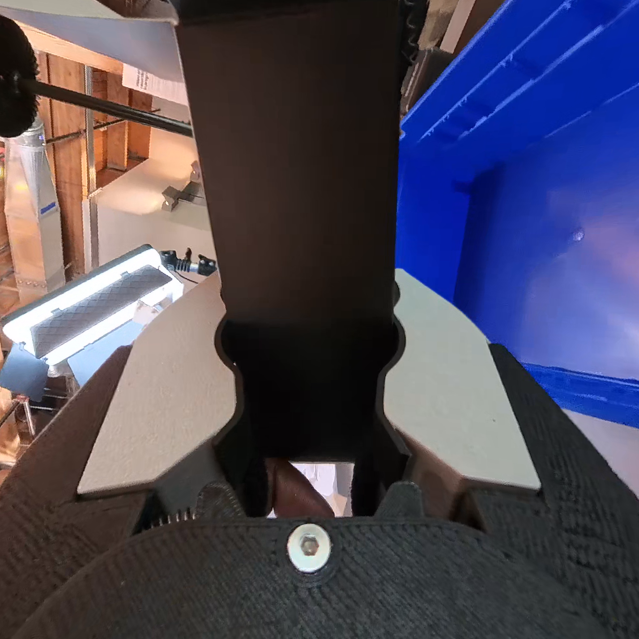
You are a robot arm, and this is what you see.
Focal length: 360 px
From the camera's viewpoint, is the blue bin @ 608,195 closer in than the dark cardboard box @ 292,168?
nope
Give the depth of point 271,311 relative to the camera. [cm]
approximately 9.3cm
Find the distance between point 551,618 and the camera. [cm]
approximately 4.6cm
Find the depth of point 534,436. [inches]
approximately 2.8in
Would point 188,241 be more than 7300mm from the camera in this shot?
nope
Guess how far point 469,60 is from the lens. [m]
approximately 0.235m
